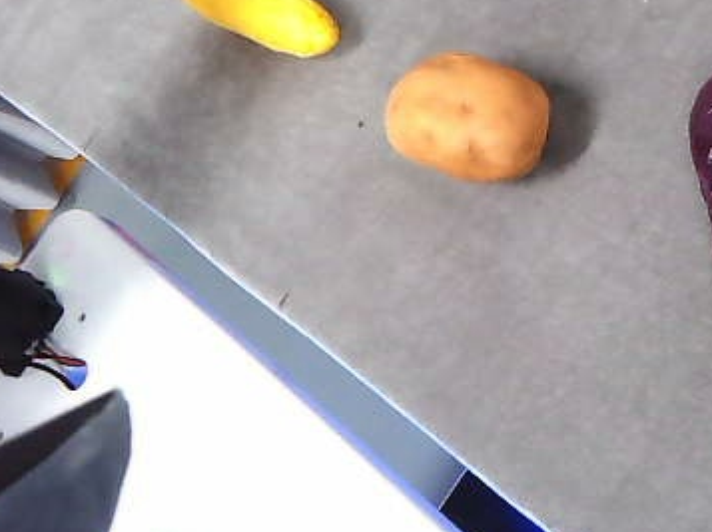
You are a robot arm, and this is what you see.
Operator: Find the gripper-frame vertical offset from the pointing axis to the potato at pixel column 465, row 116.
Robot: Down by 2.9 centimetres
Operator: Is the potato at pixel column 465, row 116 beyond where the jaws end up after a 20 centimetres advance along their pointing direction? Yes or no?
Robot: Yes
